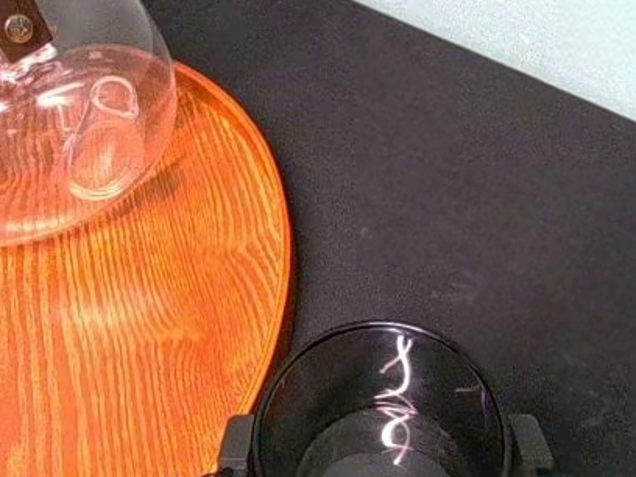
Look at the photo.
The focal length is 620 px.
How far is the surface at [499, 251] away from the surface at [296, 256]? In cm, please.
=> About 9 centimeters
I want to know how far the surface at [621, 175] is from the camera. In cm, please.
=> About 27 centimeters
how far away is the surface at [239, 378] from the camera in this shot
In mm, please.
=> About 229 millimeters
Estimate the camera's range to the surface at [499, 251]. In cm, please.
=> About 25 centimeters
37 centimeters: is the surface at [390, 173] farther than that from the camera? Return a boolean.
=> False
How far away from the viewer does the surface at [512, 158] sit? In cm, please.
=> About 29 centimeters
